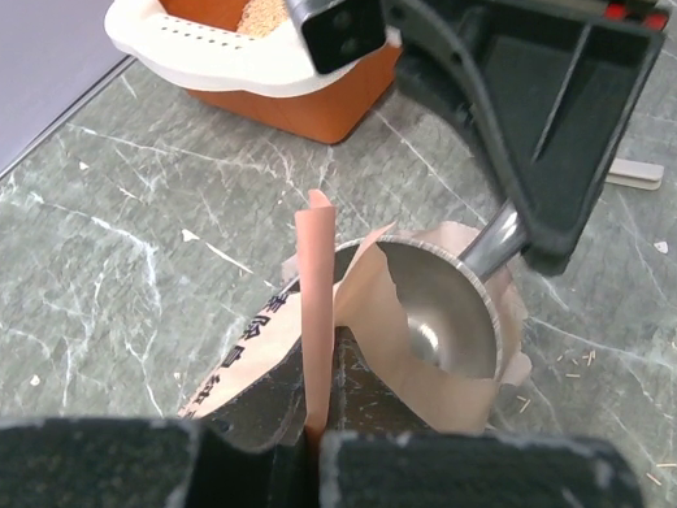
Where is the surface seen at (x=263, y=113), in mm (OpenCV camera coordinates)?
(-72, -135, 497)

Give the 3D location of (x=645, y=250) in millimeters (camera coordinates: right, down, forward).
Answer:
(215, -3, 348)

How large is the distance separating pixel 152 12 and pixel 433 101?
368 mm

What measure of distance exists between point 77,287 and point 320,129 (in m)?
0.270

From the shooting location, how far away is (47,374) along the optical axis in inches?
17.07

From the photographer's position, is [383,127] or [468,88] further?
[383,127]

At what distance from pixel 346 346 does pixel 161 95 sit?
57.4cm

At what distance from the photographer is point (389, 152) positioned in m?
0.464

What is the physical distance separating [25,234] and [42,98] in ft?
0.682

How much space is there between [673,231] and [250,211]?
34.1 centimetres

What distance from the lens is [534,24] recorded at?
7.12 inches

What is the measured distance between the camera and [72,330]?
0.452 meters

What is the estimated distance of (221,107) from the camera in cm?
54.8

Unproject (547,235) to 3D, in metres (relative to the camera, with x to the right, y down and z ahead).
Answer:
(0.070, -0.006, 0.169)

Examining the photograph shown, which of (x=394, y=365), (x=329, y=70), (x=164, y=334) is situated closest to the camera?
(x=394, y=365)

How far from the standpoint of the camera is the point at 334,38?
0.248 metres

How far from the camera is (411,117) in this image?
1.575ft

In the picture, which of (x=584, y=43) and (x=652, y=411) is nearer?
(x=584, y=43)

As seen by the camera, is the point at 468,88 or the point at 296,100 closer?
the point at 468,88

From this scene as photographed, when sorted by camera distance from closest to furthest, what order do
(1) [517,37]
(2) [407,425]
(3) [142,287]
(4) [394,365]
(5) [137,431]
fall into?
(5) [137,431] < (2) [407,425] < (4) [394,365] < (1) [517,37] < (3) [142,287]

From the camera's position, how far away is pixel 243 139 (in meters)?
0.528

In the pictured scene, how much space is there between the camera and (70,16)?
63.7 cm

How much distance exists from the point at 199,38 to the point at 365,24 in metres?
0.251
